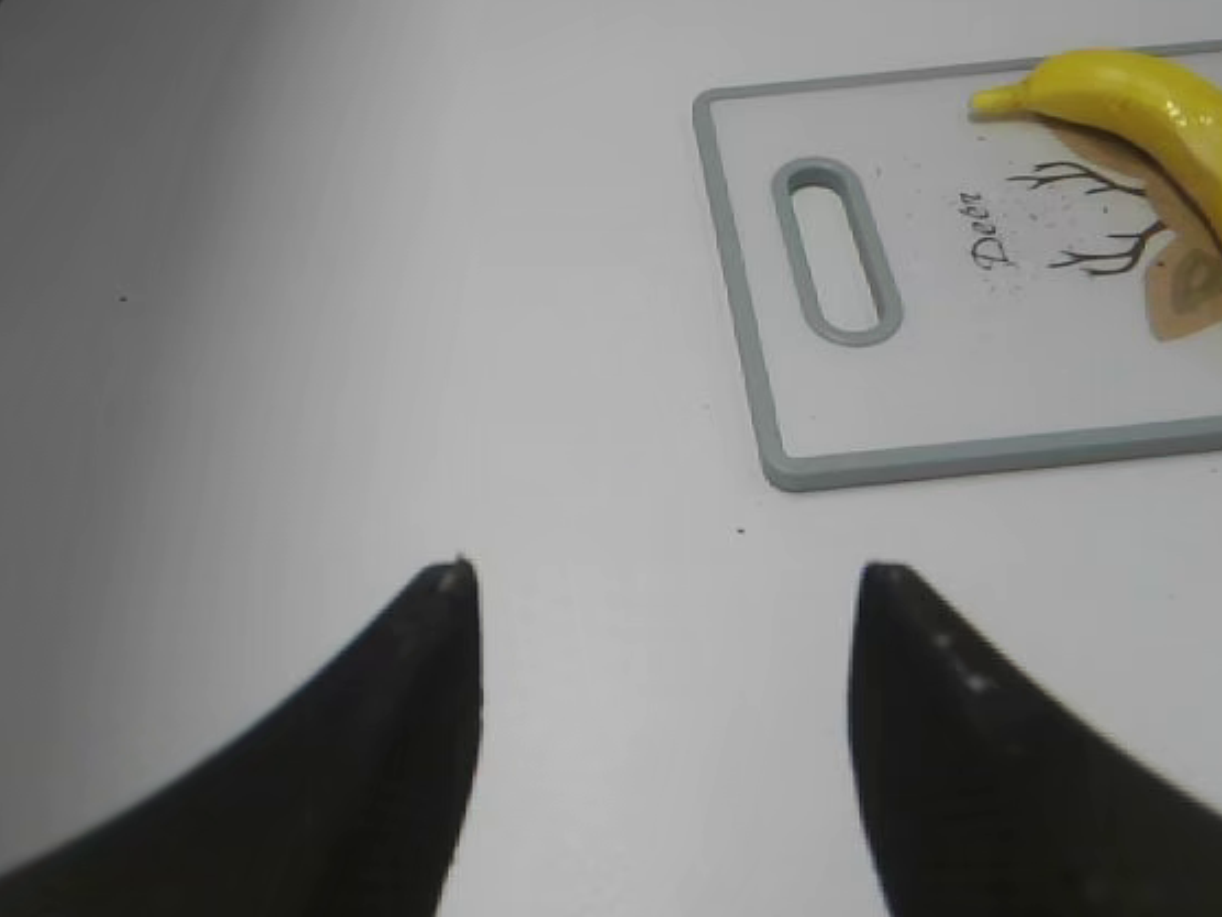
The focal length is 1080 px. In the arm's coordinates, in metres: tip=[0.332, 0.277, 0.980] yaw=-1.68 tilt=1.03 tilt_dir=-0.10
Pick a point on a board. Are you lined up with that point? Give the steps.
Board: at (990, 454)
Where the gripper would land, going straight down: below the picture
Error right in the picture ≈ 0.116 m
Error up in the picture ≈ 0.164 m
Picture right, in the arm's axes = (cos(yaw), sin(yaw)) = (cos(-1.68), sin(-1.68)) = (-0.109, -0.994)
Picture up, in the arm's axes = (-sin(yaw), cos(yaw)) = (0.994, -0.109)
Move = error right × picture right + error up × picture up = 0.116 × (-0.109, -0.994) + 0.164 × (0.994, -0.109) = (0.150, -0.133) m
Target = tip + move = (0.332, 0.277) + (0.150, -0.133) = (0.482, 0.144) m
Length of the move = √(0.150² + (-0.133)²) = 0.200 m
Lined up (within 0.02 m)? 0.200 ≥ 0.02, so no
